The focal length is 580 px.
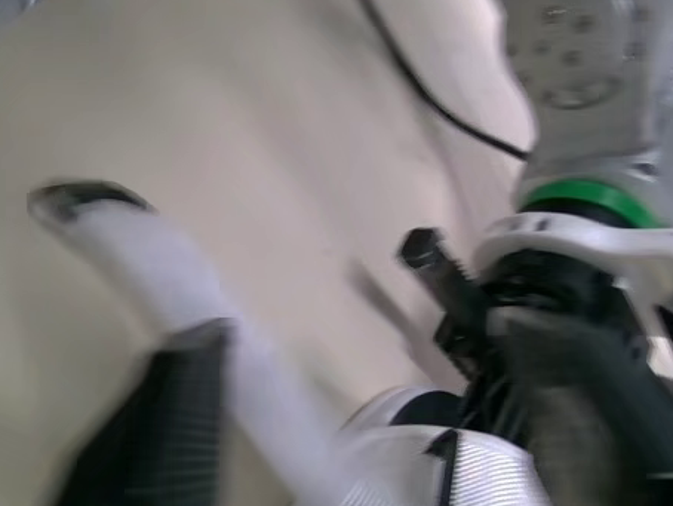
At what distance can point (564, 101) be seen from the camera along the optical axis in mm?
216

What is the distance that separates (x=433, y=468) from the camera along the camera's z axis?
0.425ft

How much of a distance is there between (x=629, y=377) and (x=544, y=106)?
16.7 centimetres

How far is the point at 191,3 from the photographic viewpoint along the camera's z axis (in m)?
0.187

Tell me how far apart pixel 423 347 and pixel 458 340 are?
2.9cm

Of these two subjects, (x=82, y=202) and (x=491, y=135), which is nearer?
(x=82, y=202)

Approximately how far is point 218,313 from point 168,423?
0.065 m

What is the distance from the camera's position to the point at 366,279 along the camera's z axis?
8.15 inches

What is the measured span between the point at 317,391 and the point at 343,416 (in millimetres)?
12

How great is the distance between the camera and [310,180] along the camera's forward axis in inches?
7.92

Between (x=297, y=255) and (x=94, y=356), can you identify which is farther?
(x=297, y=255)

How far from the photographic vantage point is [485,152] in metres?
0.307

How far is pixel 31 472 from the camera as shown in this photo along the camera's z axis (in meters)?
0.110

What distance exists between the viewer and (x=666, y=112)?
0.666 ft

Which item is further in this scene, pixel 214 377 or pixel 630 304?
pixel 630 304

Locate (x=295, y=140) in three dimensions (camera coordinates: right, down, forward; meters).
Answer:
(-0.014, -0.038, 0.203)

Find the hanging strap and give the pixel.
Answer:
(160,279)

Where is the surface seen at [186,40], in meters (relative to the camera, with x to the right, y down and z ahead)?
(-0.046, -0.065, 0.180)
